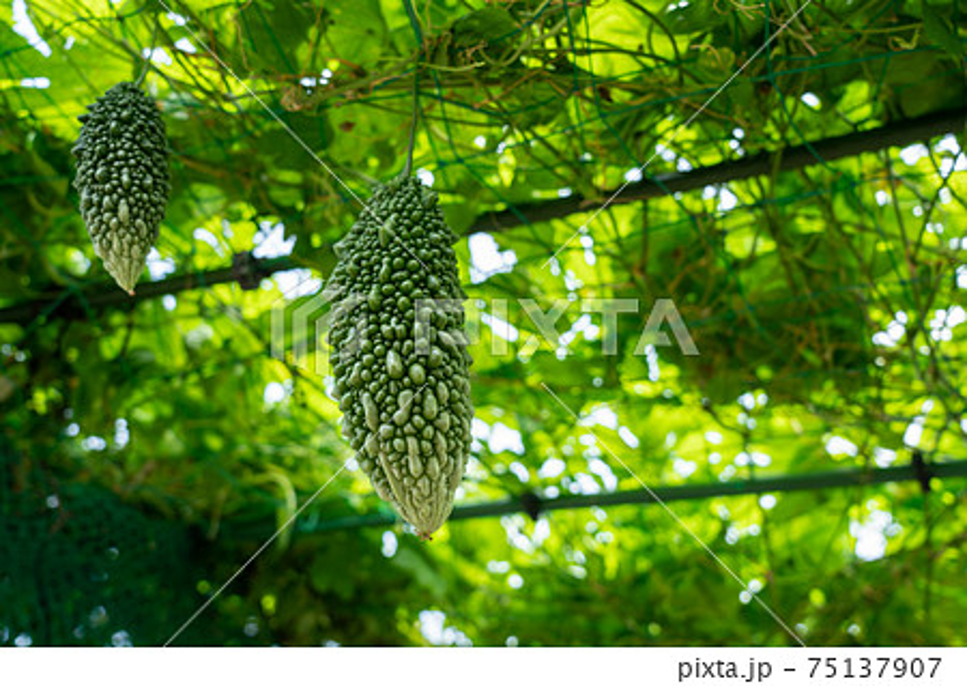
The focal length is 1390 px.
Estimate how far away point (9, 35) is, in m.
1.189
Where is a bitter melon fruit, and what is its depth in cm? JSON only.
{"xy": [405, 351], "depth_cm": 81.9}
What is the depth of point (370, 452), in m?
0.808
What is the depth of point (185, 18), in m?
1.129
